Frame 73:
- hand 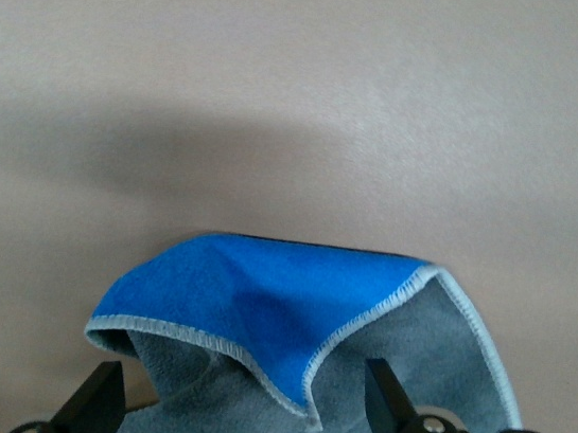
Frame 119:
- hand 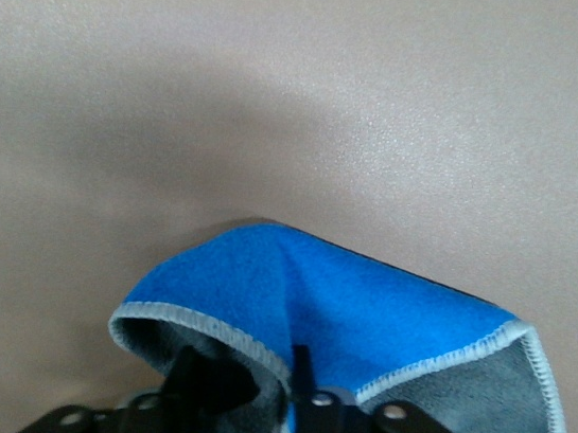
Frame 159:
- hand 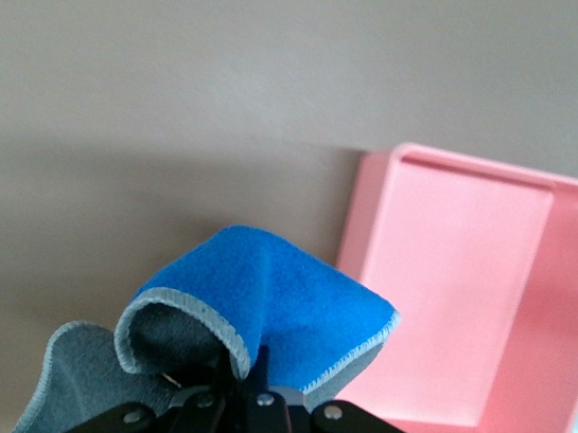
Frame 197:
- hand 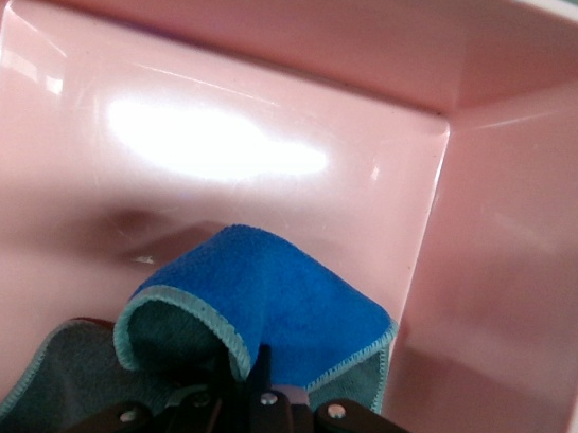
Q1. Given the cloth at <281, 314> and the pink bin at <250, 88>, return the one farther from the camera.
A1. The pink bin.

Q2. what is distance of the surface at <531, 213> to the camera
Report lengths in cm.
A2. 16.3 centimetres.

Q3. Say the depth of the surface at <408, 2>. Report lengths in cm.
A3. 12.2 centimetres.

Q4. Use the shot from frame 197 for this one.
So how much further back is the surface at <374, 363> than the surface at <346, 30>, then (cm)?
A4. 3.3 centimetres.

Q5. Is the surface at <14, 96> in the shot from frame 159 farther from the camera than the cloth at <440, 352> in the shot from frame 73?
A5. Yes.

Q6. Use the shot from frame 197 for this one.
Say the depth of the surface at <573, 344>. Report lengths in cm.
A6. 13.9 centimetres.

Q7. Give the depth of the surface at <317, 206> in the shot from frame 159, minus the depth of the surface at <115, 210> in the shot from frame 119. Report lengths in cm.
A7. 26.4 centimetres.

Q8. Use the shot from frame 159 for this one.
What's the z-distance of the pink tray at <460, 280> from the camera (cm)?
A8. 46.0 centimetres.

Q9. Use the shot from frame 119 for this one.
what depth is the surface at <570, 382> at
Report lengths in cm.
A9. 17.2 centimetres.

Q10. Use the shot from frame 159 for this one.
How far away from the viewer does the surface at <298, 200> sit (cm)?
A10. 41.9 centimetres.

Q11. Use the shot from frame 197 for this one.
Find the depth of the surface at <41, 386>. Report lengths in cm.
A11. 17.0 centimetres.

